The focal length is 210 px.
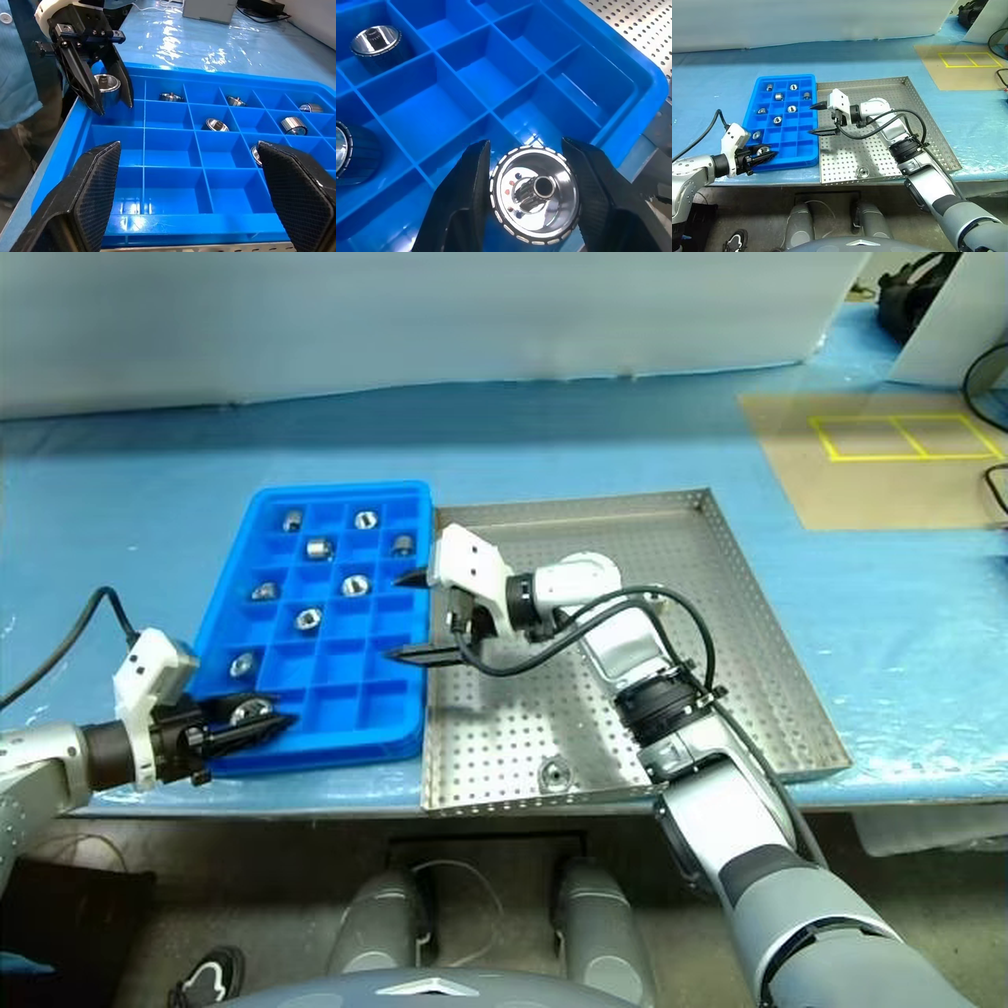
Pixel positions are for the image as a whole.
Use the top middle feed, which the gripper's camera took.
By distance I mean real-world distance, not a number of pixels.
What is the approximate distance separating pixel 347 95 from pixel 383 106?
2.7 cm

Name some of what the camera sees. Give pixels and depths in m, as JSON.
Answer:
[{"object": "metal roller", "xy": [535, 201], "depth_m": 0.084}]

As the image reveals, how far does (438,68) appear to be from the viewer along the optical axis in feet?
0.468

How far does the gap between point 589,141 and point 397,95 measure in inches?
5.42

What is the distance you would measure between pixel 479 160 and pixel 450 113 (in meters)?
0.076

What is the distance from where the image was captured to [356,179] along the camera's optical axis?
11.2cm

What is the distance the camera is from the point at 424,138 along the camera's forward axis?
142mm

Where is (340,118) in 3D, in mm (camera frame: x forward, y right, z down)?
(119, -96, -4)

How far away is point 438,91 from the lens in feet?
0.519

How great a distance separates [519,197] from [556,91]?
0.086 m

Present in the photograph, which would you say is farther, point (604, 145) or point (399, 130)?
point (399, 130)

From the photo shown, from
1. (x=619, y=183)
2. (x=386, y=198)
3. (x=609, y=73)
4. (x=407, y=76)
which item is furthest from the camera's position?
(x=609, y=73)

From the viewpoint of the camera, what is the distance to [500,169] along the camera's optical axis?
9.0 cm

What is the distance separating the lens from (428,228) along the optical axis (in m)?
0.060

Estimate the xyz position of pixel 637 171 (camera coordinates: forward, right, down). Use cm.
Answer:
(16.7, 10.9, 3.7)

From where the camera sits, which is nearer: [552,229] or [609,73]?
[552,229]

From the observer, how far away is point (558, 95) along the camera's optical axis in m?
0.146

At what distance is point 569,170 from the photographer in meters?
0.091
